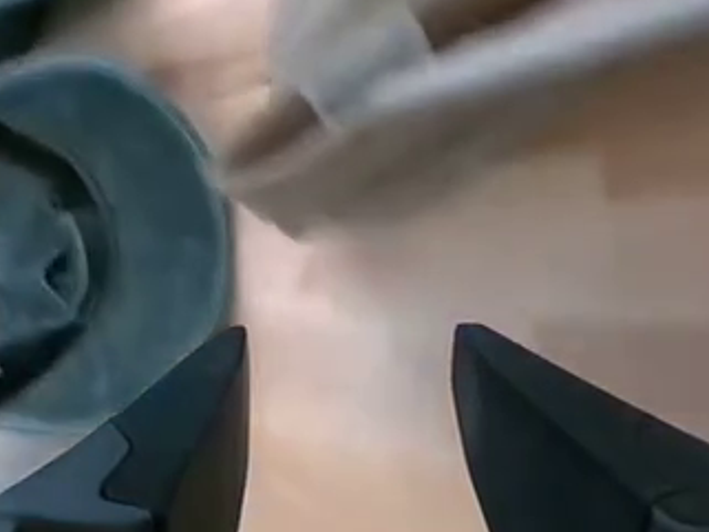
<question>From this vantage point, how far off is point x=5, y=380?
A: 16.2 cm
B: 33.2 cm
C: 68.1 cm
D: 139.7 cm</question>
<answer>B</answer>
<question>Range to point x=414, y=394?
A: 31.5 cm
B: 22.4 cm</question>
<answer>B</answer>
<question>Can you tell how far point x=217, y=109 is from the camera?
A: 134.0 cm
B: 29.5 cm
C: 285.7 cm
D: 62.9 cm</question>
<answer>B</answer>
<question>Of the two, point x=113, y=34 and point x=445, y=144, which one is farther back?
A: point x=445, y=144
B: point x=113, y=34</question>
<answer>B</answer>
<question>Find the distance between point x=308, y=413 and the camera.
A: 25.5 cm
B: 17.8 cm</question>
<answer>A</answer>
